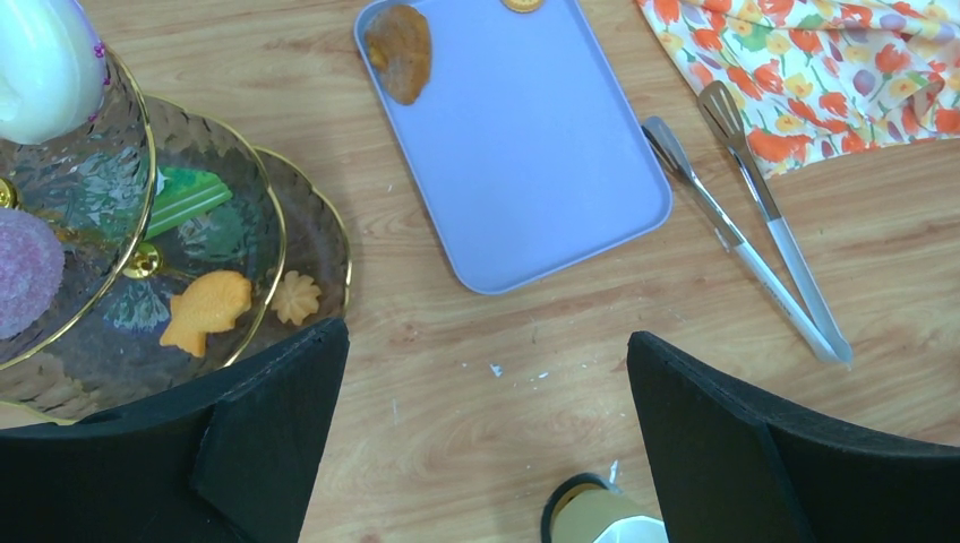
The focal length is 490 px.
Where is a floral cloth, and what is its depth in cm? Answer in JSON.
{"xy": [838, 70], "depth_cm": 51.2}
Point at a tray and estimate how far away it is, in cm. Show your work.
Location: (538, 174)
Endpoints: (407, 162), (614, 73)
Size in the image = √((614 − 407)² + (162 − 73)²) = 225 px
Real size ≈ 22.3 cm
Depth = focal length × real size ÷ size in the image = 490 × 22.3 ÷ 225 = 48.6 cm
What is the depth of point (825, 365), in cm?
46.0
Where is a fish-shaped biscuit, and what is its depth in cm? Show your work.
Location: (214, 300)
Endpoints: (167, 345), (242, 276)
Size in the image = √((242 − 167)² + (345 − 276)²) = 102 px
Real size ≈ 6.2 cm
Depth = focal length × real size ÷ size in the image = 490 × 6.2 ÷ 102 = 29.8 cm
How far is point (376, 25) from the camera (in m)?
0.458
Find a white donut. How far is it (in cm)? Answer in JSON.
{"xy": [51, 48], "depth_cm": 17.4}
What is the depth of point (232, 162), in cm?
30.8
